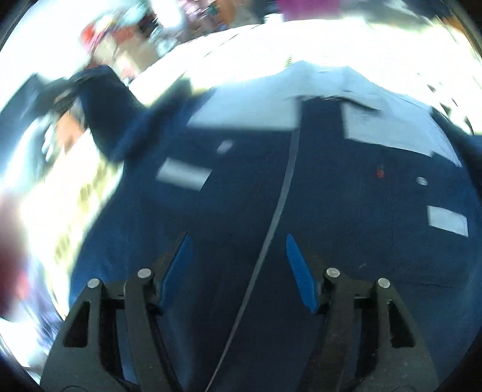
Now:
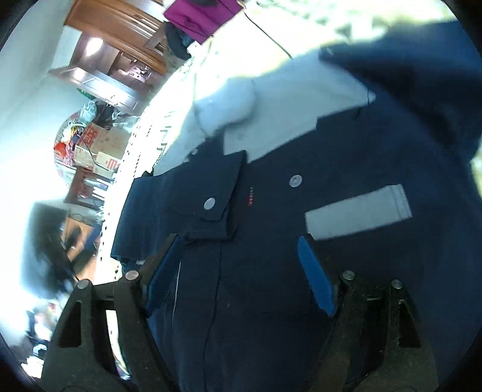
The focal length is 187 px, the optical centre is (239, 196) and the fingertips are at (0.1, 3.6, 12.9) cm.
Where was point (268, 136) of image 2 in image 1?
[391, 135]
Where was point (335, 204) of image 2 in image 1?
[440, 208]
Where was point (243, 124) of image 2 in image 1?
[366, 110]
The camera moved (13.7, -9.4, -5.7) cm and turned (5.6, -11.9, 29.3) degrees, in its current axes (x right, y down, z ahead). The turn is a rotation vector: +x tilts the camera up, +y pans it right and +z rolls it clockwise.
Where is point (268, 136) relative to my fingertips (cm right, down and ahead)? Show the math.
In image 1: (391, 135)
Lens distortion: too large to triangulate
Depth by eye ~ 19.4 cm
Right of the camera ~ 3.1 cm
Down from the camera ~ -6.5 cm
Offset = (right, down, depth) - fingertips = (3.1, -6.5, 19.4) - (0.1, 3.6, 12.9) = (3.0, -10.1, 6.5) cm
Would the fingertips close on that exact spot? no
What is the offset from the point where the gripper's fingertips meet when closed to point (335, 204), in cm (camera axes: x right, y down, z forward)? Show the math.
In image 1: (440, 208)
Lens distortion: too large to triangulate
Depth by eye ~ 12.2 cm
Right of the camera ~ 6.9 cm
Down from the camera ~ 0.6 cm
Offset = (right, down, depth) - fingertips = (6.9, 0.6, 12.2) - (0.1, 3.6, 12.9) = (6.8, -3.0, -0.7) cm
Would the fingertips close on that exact spot? no
